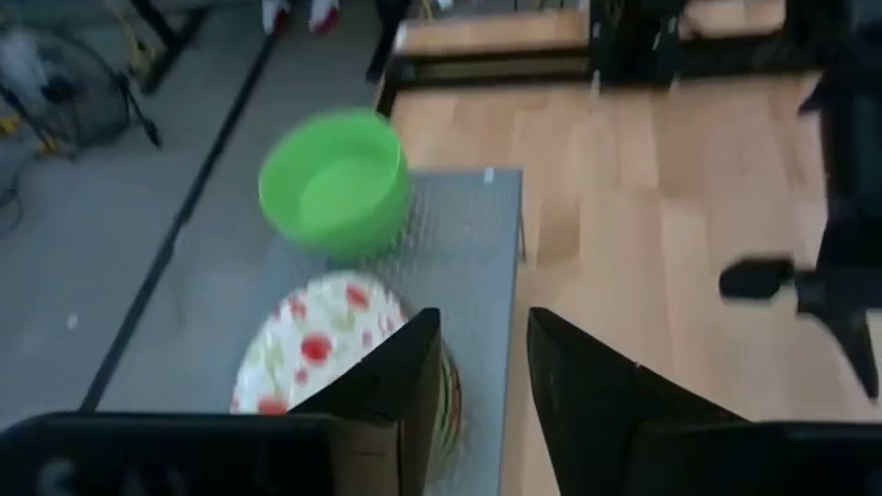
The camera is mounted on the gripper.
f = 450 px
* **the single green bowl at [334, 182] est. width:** 5.0 inches
